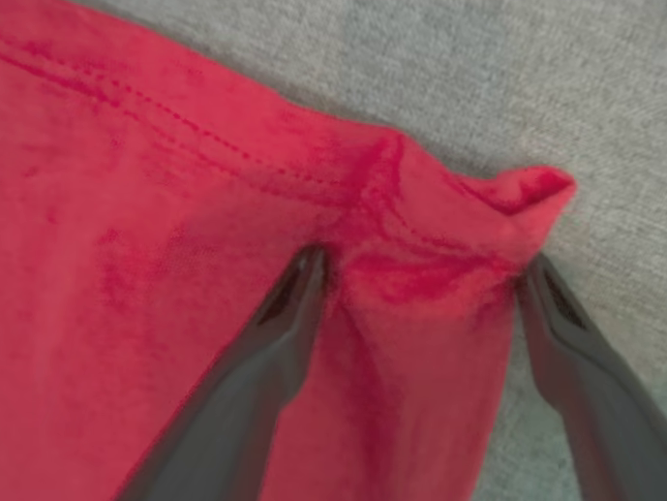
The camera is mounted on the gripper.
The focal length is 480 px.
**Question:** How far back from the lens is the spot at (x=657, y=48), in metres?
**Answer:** Depth: 0.08 m.

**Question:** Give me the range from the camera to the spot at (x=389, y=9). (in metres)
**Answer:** Close to 0.09 m.

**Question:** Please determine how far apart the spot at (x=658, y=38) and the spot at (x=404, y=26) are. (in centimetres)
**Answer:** It's about 5 cm.

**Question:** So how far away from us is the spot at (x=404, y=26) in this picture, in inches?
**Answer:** Its depth is about 4 in.

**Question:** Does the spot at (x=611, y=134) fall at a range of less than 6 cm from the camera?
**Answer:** no

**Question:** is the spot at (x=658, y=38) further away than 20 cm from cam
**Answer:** no

